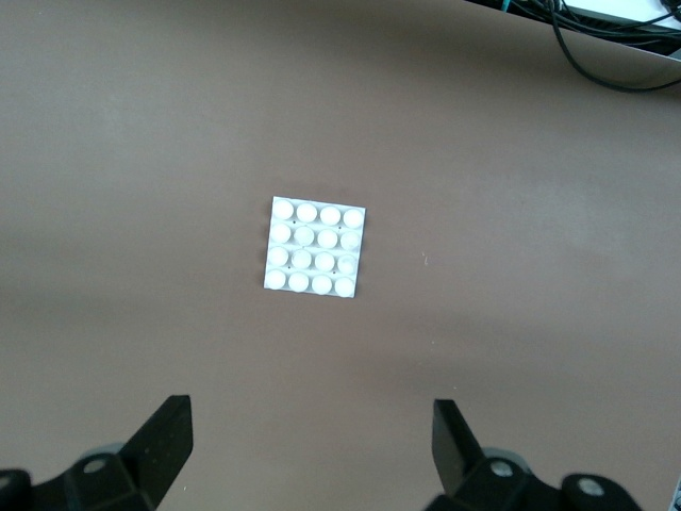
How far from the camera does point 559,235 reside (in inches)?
23.60

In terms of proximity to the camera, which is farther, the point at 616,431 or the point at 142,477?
the point at 616,431

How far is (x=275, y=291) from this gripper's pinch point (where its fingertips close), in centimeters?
42.7

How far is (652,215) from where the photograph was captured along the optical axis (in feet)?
1.99

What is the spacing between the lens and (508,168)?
0.58 metres

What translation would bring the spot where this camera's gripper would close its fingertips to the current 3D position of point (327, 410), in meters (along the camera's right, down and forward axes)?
(-0.013, 0.166, 0.442)

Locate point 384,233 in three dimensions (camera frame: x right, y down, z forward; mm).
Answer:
(58, -33, 583)

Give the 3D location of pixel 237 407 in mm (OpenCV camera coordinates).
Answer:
(-153, 218, 597)

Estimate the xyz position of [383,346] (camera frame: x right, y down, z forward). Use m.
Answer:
(0.059, 0.130, 0.601)

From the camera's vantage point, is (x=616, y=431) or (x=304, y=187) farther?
(x=616, y=431)

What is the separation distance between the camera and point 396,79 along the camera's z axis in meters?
0.56

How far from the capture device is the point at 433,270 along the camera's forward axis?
59.4 cm

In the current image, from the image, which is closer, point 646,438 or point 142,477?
point 142,477

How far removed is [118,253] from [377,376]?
403mm

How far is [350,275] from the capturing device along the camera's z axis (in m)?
0.58

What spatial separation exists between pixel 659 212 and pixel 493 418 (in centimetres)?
39.5

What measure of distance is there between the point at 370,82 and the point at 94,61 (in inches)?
14.36

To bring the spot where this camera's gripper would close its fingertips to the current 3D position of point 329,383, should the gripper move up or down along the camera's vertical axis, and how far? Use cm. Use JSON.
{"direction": "down", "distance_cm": 12.5}

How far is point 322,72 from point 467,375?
0.48 metres

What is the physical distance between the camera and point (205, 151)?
0.56 metres

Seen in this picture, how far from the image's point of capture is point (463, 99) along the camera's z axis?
1.867 feet

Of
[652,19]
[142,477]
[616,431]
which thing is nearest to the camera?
[142,477]

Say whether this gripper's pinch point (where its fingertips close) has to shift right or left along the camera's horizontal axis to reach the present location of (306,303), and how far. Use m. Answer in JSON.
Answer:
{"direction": "left", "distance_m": 0.041}

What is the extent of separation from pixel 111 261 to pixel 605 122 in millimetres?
725

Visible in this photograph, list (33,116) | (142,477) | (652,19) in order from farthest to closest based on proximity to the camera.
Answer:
(652,19)
(33,116)
(142,477)

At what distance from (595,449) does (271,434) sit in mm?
504

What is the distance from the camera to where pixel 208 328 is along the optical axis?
0.58 metres
